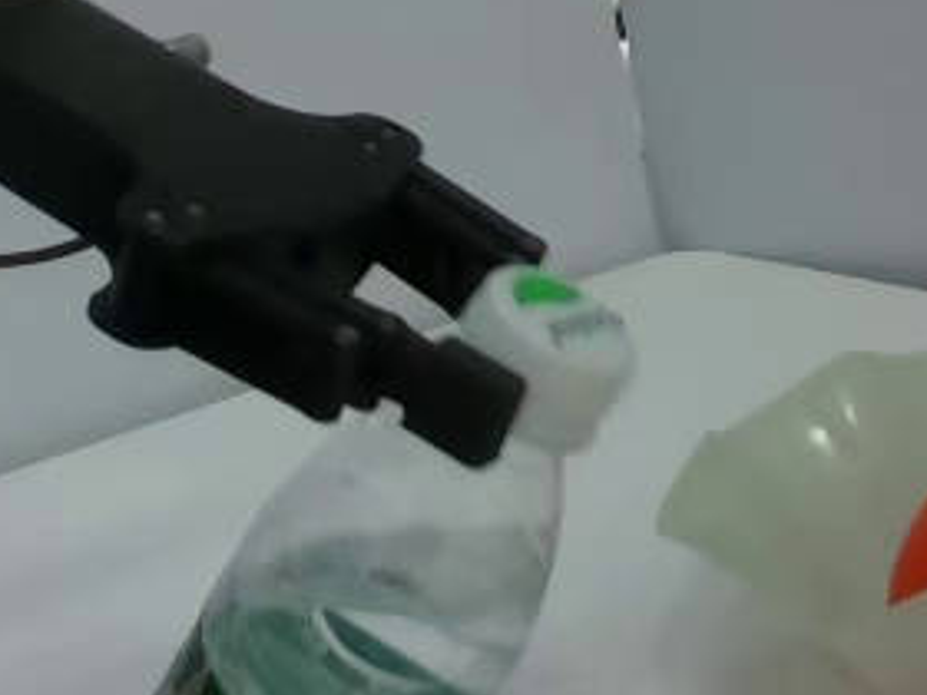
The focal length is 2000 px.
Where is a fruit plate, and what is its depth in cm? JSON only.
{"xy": [802, 494], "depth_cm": 55.5}
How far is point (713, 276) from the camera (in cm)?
95.1
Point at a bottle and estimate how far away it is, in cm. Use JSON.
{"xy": [362, 633], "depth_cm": 38.1}
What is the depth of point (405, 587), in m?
0.382
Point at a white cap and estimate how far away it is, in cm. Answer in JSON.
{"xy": [537, 325], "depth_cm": 37.5}
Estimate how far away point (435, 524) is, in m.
0.382
